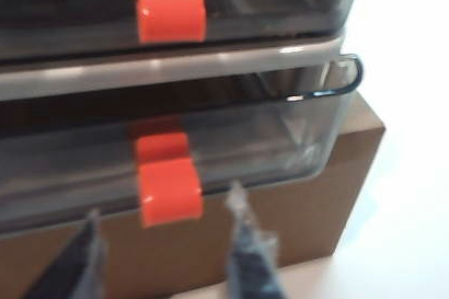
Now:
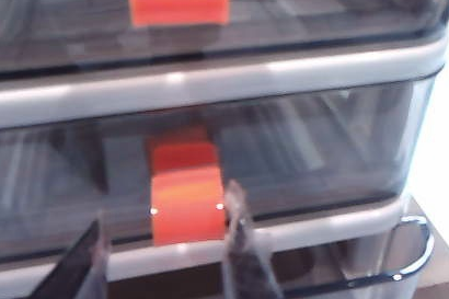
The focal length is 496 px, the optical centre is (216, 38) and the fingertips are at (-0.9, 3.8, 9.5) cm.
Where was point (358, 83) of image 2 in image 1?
out of view
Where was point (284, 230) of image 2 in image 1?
[240, 56]
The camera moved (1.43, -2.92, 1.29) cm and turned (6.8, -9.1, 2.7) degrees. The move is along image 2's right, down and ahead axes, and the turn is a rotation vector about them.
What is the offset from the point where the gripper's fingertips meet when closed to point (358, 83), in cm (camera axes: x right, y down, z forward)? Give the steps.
In image 1: out of view, so can't triangulate
Depth ≈ 11.4 cm
Right of the camera = (x − centre x) × depth ÷ focal length = (358 − 216) × 11.4 ÷ 496 = 3.3 cm
Down from the camera = (y − centre y) × depth ÷ focal length = (83 − 38) × 11.4 ÷ 496 = 1.0 cm
From the fingertips = (right, down, depth) − fingertips = (3.3, 1.0, 11.4) − (-0.9, 3.8, 9.5) = (4.2, -2.8, 1.9) cm
Between the fingers? no
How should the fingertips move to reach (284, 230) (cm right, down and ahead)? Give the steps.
In image 1: (240, 56)
Lens distortion: small
With the camera's turn undone = (240, 56) rotated by (-6.8, 9.1, -2.7) degrees = (323, 113)
Shift in y = 113 − 230 = -117 px
Pixels from centre = 113 − 38 = 75 px
Depth = (focal length × move down − pixels from centre × move ahead) ÷ shift = (496 × (-2.92) − 75 × 1.29) ÷ (-117) = (-1448.32 − 96.75) ÷ (-117) = -1545.07 ÷ (-117) = 13.2 cm
Right of the camera = (x − centre x) × depth ÷ focal length = (284 − 216) × 13.2 ÷ 496 = 1.8 cm
Down from the camera = (y − centre y) × depth ÷ focal length = (230 − 38) × 13.2 ÷ 496 = 5.1 cm
From the fingertips = (right, down, depth) − fingertips = (1.8, 5.1, 13.2) − (-0.9, 3.8, 9.5) = (2.7, 1.3, 3.7) cm
Between the fingers? no
